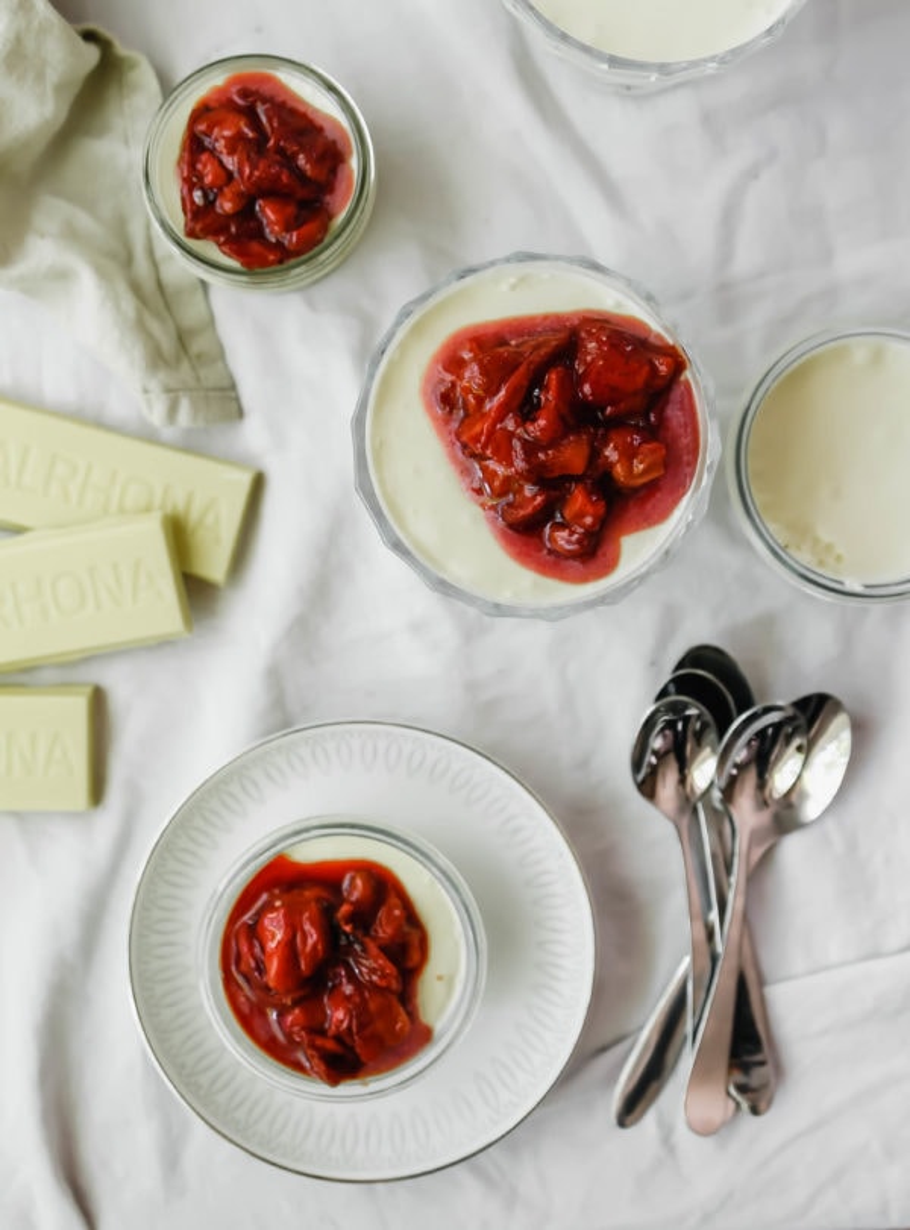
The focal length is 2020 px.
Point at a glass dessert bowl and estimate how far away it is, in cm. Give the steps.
Location: (533, 436)
Opposite edges: (469, 269), (599, 602)
Apparent span = sqrt((599 - 469)^2 + (602 - 269)^2) = 357 px
True span ≈ 10.3 cm
Depth = focal length * true span / apparent span = 2020 * 10.3 / 357 = 58.3 cm
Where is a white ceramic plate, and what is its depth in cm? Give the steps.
Location: (502, 895)
Opposite edges: (161, 836), (571, 1050)
Apparent span = sqrt((571 - 161)^2 + (1050 - 836)^2) = 462 px
True span ≈ 14.7 cm
Depth = focal length * true span / apparent span = 2020 * 14.7 / 462 = 64.3 cm
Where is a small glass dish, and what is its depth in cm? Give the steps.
Location: (434, 483)
Opposite edges: (492, 613), (504, 258)
Apparent span = sqrt((504 - 492)^2 + (613 - 258)^2) = 355 px
True span ≈ 10.3 cm
Depth = focal length * true span / apparent span = 2020 * 10.3 / 355 = 58.6 cm
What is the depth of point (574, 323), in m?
0.58
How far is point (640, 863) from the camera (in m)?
0.65
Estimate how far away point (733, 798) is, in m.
0.64
